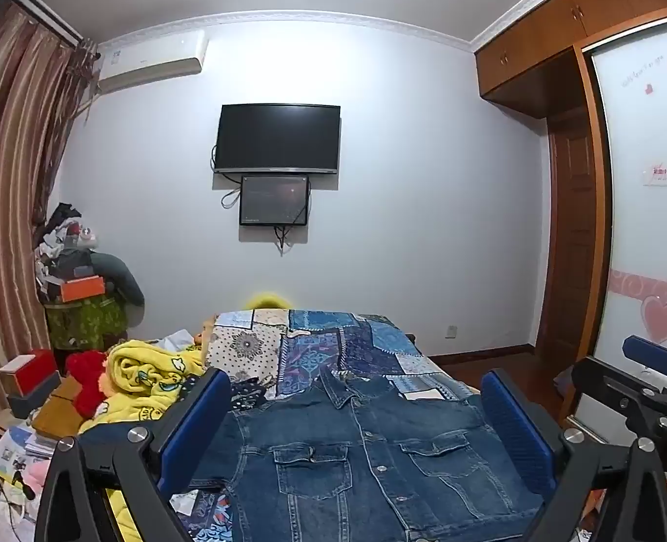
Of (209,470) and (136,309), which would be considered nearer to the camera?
(209,470)

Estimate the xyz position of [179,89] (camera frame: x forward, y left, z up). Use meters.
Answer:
(1.511, 1.028, 1.200)

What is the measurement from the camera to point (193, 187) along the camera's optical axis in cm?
162.7

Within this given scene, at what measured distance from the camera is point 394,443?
1.538ft

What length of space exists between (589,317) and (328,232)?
1.49 m

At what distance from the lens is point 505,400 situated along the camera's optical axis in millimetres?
82

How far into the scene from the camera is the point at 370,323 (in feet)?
3.63

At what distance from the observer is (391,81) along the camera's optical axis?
66.78 inches

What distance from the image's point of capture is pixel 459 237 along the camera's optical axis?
75.08 inches

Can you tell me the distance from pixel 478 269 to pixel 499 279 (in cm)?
22.5

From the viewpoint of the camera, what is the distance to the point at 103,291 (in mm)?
1271

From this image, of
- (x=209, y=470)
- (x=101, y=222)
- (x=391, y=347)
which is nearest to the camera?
(x=209, y=470)

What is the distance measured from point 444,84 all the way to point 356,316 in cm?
177.5

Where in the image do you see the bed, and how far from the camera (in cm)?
[307,343], 93.2 cm

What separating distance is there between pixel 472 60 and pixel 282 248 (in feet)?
6.69

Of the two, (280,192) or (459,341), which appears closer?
(280,192)

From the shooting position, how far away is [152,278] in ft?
5.44

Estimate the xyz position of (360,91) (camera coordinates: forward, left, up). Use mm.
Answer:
(1681, -151, 1158)
